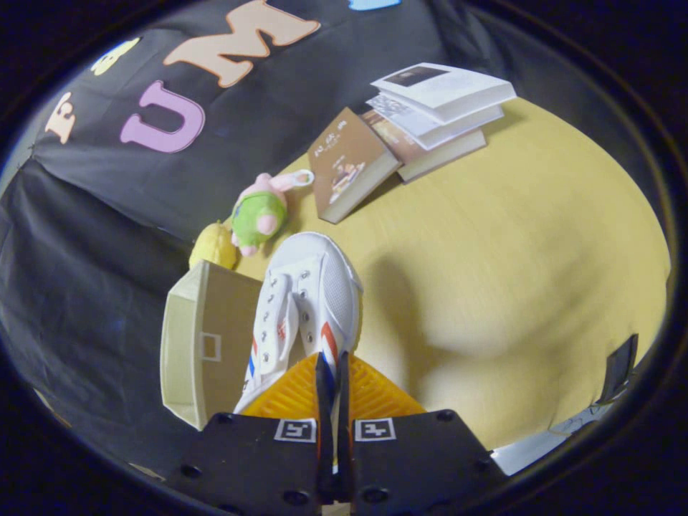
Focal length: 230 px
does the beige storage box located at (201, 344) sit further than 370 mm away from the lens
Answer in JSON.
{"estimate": false}
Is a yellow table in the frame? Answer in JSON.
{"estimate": true}
